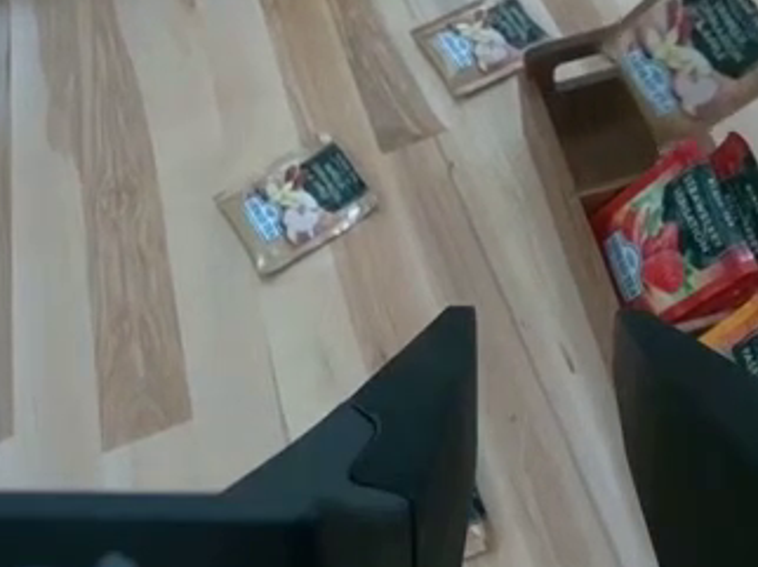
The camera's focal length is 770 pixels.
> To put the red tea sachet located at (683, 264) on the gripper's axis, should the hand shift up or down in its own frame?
down
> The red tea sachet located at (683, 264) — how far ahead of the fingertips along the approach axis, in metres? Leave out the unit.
0.201
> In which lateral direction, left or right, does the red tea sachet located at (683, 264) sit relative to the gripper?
right
